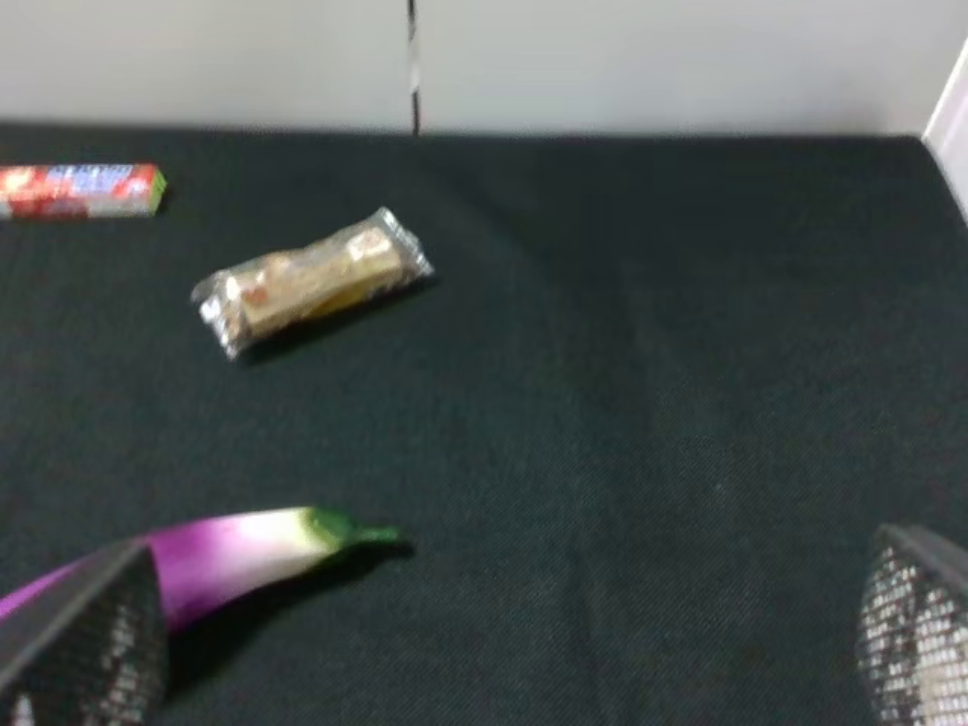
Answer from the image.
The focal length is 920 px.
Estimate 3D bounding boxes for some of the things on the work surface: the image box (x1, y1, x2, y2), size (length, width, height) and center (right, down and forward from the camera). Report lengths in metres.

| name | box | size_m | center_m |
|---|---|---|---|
| wrapped snack bar | [192, 207, 433, 358] | [0.127, 0.047, 0.031] | [-0.096, -0.046, 0.526] |

